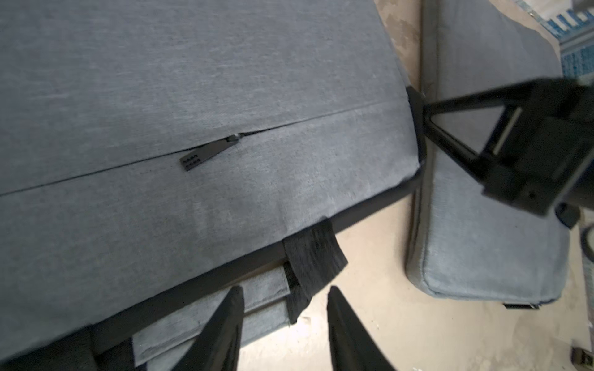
Q1. Should you shift left or right to be lined up with the black handle strap seen at (313, 257)?
A1. Right

Q2. Going 0.034 m along the direction the fingers point: short of the black handle strap seen at (313, 257) still? Write 1 for yes and 0 for no.
A2. 1

